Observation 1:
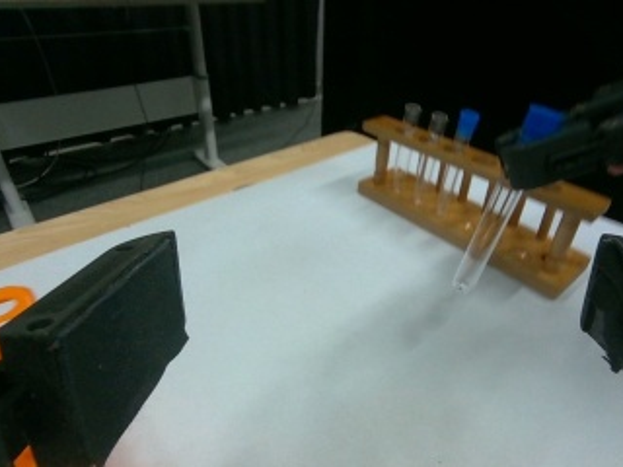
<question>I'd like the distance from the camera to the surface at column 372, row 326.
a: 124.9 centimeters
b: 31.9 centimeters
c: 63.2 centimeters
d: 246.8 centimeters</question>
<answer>b</answer>
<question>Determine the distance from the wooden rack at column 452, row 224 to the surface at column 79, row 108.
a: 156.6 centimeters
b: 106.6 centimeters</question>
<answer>a</answer>
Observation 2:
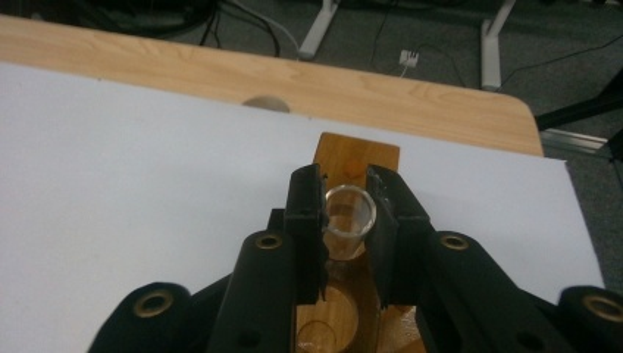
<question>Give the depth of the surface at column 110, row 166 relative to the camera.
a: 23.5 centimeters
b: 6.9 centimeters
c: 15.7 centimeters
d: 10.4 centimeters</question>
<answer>a</answer>
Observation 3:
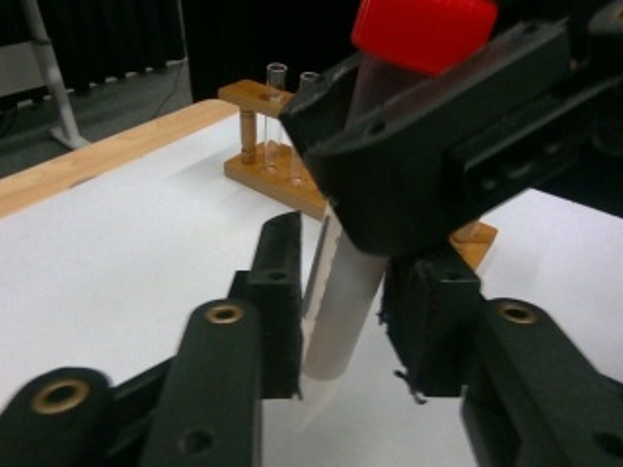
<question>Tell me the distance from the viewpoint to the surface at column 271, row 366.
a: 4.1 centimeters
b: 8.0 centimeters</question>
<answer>b</answer>
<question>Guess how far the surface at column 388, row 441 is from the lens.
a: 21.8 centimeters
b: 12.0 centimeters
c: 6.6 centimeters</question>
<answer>a</answer>
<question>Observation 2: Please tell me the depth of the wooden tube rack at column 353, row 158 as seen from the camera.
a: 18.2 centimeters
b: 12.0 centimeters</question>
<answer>b</answer>
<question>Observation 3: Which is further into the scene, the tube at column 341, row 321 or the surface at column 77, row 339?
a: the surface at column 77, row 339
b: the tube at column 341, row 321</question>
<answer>a</answer>
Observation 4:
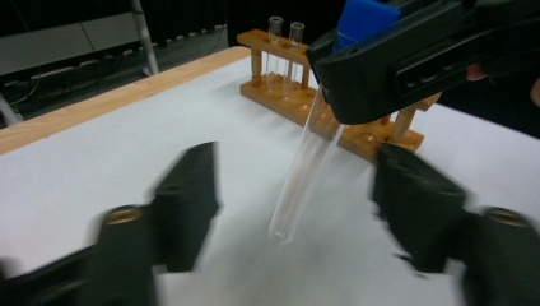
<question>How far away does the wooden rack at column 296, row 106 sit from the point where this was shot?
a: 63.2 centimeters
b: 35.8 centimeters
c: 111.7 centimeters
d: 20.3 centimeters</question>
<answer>b</answer>
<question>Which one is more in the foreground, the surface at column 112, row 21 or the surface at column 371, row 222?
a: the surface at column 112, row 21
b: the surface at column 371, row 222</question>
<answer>b</answer>
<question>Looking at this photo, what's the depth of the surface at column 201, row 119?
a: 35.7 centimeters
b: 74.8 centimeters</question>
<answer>a</answer>
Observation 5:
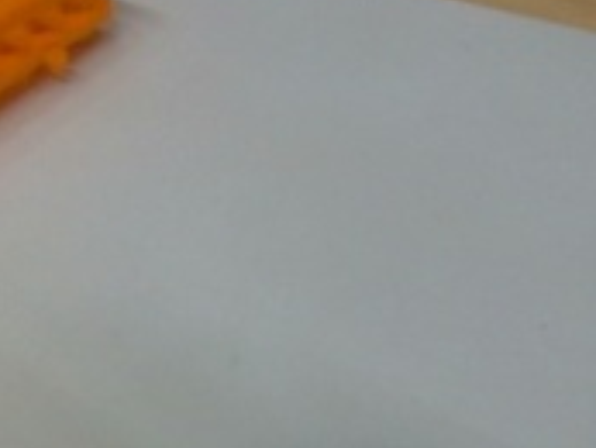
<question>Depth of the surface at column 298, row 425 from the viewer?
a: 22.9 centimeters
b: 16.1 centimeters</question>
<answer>a</answer>
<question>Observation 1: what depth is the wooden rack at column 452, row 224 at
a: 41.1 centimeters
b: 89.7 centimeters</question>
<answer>a</answer>
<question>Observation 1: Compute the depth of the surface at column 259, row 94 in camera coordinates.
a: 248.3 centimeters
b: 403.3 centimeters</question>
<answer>a</answer>
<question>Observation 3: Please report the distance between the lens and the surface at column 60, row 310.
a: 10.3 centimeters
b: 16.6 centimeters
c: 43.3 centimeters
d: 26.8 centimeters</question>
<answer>d</answer>
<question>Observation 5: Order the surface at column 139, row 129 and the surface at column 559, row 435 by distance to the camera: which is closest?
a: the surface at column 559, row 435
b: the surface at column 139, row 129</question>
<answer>a</answer>
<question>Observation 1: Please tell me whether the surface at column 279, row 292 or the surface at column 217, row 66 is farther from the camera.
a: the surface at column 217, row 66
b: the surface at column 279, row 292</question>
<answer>a</answer>
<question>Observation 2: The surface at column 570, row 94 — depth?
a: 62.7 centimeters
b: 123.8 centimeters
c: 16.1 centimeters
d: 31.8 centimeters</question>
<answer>b</answer>
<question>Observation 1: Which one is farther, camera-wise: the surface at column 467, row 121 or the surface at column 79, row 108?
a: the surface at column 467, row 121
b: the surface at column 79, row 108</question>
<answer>b</answer>
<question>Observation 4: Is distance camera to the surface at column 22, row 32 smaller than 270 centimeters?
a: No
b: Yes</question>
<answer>b</answer>
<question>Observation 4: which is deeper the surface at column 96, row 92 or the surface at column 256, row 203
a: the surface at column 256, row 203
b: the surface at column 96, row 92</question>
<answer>b</answer>
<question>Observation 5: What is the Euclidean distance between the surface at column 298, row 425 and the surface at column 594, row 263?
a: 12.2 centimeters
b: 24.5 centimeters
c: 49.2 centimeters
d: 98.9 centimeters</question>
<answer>a</answer>
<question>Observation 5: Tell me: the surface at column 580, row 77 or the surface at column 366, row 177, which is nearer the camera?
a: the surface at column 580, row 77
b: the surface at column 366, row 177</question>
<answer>b</answer>
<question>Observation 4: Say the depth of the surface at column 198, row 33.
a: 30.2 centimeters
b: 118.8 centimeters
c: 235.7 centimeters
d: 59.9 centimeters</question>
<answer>c</answer>
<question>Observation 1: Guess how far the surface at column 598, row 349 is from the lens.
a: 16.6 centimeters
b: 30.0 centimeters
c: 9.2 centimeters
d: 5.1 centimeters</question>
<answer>b</answer>
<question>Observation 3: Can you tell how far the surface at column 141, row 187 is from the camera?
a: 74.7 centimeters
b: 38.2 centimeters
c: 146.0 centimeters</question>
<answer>b</answer>
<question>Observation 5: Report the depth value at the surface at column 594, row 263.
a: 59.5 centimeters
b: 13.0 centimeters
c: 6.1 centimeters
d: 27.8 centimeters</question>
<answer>d</answer>
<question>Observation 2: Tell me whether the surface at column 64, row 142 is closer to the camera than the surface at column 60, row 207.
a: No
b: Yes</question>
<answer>a</answer>
